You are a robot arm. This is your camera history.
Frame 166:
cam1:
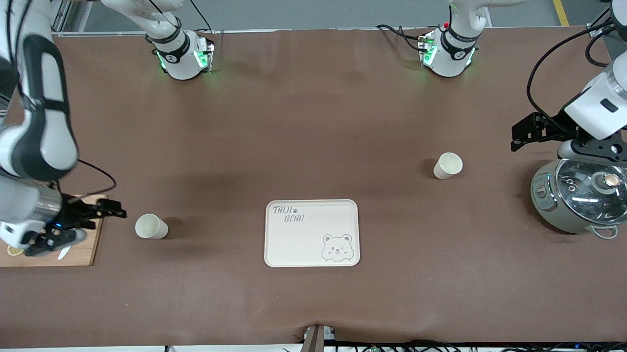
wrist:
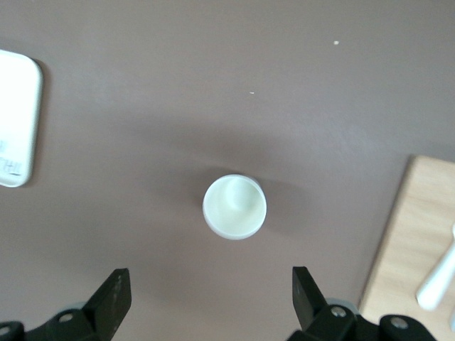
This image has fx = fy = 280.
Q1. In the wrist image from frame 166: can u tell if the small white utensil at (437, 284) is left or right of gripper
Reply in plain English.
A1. Looks like right.

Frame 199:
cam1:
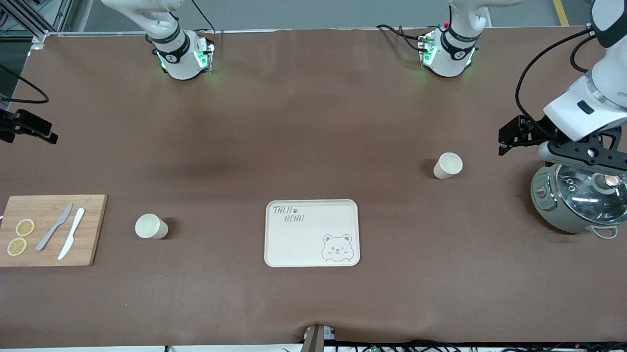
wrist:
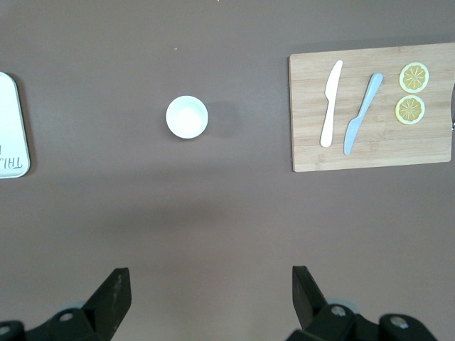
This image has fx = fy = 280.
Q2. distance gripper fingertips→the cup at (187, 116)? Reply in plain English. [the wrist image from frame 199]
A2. 16.9 inches from the fingertips.

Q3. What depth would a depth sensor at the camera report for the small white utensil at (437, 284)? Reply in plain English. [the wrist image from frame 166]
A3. I'd estimate 14.0 inches.

